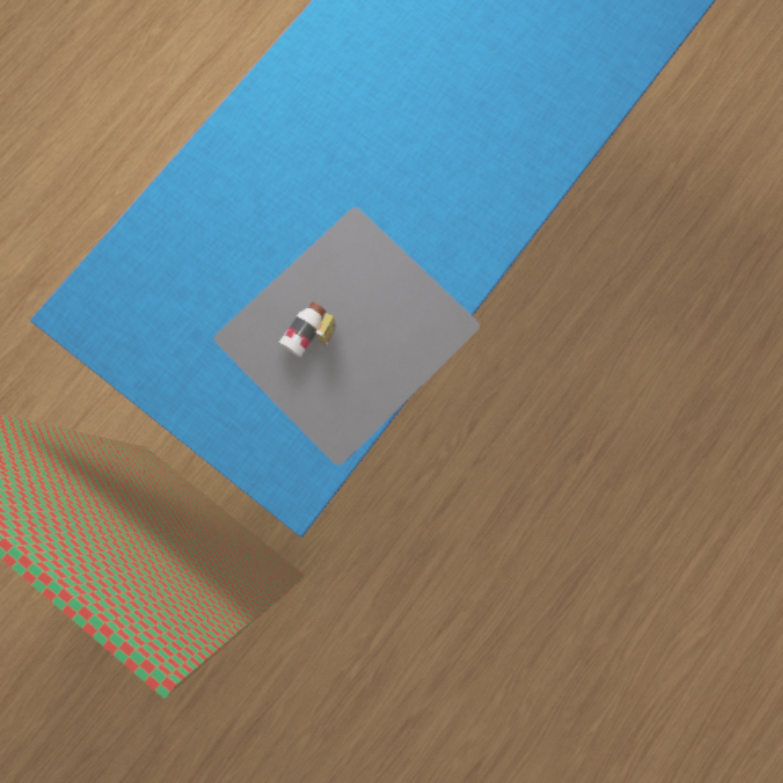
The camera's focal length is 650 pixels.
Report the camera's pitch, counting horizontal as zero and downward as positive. 80°
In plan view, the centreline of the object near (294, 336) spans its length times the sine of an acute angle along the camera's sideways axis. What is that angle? 32°
